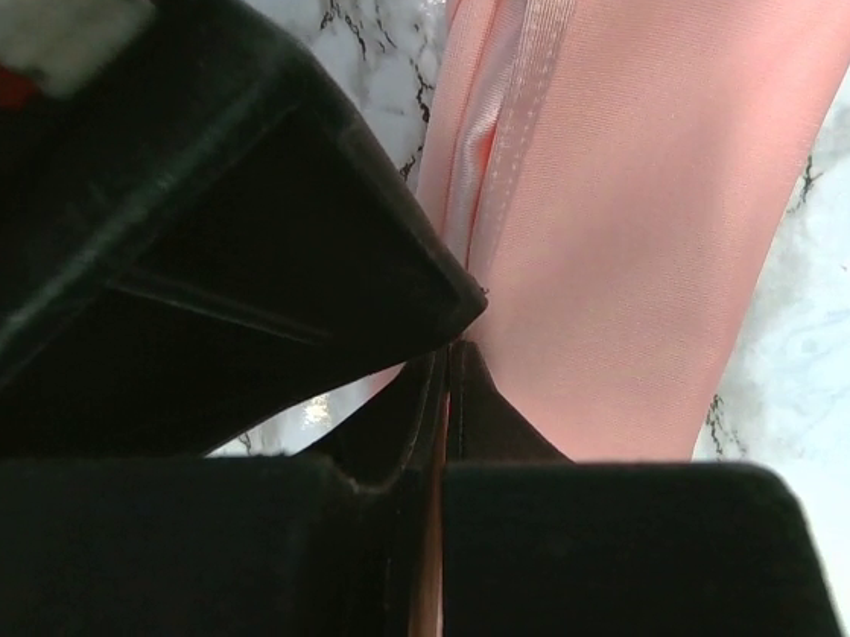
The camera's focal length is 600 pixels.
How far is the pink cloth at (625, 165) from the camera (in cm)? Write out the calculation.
True size ≈ 8.5 cm
Endpoints: (428, 135), (789, 190)
Apparent size = √((789 − 428)² + (190 − 135)²) = 365 px
Depth = focal length × true size / apparent size = 600 × 8.5 / 365 = 14.0 cm
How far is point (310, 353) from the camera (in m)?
0.09
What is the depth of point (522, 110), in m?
0.13
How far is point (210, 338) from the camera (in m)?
0.08
